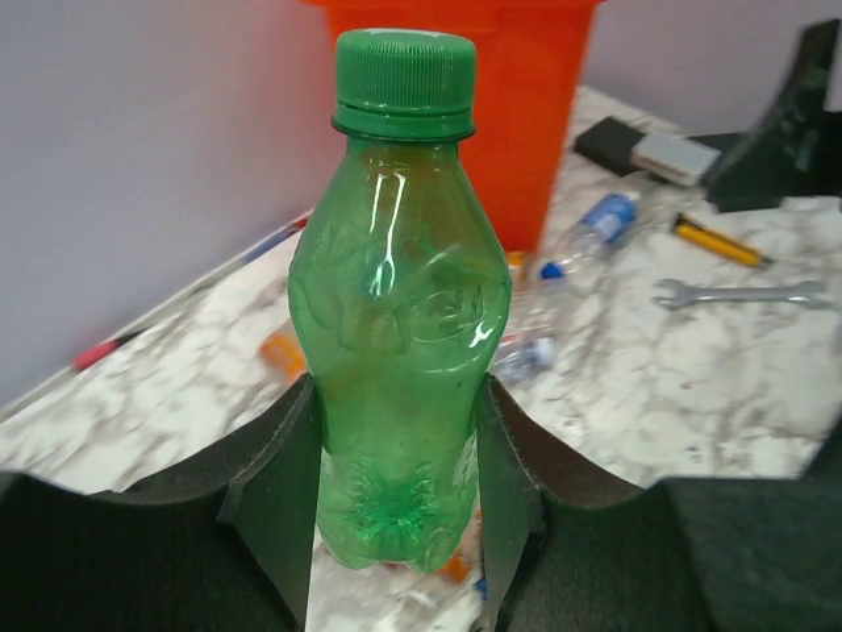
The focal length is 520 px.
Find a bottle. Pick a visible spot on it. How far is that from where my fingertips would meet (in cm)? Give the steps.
Where the fingertips would meet: at (401, 388), depth ≈ 14.9 cm
Bottle: at (401, 282), depth ≈ 11.5 cm
Ahead = object depth - fingertip depth = 11.5 - 14.9 = -3.4 cm
Right of the fingertips ≈ 0.2 cm
Down from the fingertips ≈ -2.8 cm
Distance = sqrt(ahead^2 + right^2 + down^2) = sqrt((-3.4)^2 + 0.2^2 + (-2.8)^2) = 4.4 cm
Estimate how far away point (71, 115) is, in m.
0.53
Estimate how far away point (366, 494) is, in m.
0.15
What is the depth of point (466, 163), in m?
0.59
